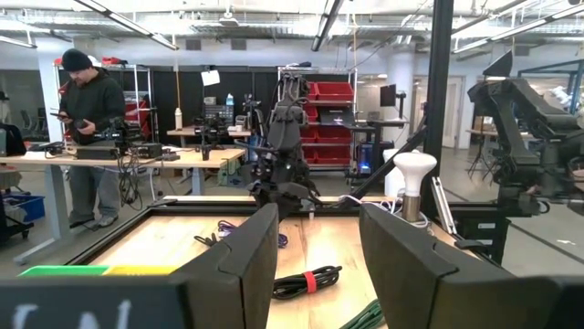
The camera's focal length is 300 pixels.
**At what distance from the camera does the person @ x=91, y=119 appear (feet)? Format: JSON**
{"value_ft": 7.3}

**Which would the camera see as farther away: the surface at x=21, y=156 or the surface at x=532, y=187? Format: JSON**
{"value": "surface at x=21, y=156"}

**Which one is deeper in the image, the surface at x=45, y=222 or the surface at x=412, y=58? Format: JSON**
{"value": "surface at x=412, y=58"}

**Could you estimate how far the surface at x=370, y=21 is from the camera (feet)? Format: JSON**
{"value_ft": 15.5}

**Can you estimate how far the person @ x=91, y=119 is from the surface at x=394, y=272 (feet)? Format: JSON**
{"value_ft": 8.8}

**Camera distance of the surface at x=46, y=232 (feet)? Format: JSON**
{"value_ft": 8.8}

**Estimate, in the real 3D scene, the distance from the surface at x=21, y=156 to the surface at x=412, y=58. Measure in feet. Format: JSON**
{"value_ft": 16.7}

